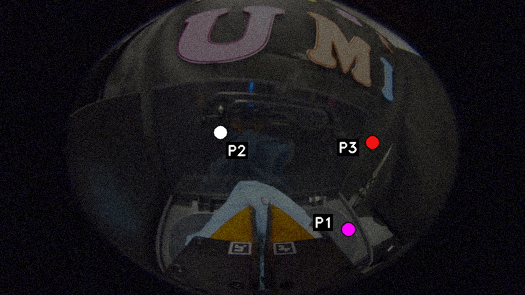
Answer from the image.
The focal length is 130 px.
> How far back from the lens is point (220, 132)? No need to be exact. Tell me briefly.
The depth is 169 mm.
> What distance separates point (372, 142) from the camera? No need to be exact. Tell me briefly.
Roughly 521 mm.
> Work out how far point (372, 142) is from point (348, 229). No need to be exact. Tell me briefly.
~553 mm
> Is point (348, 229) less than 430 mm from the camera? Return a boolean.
True
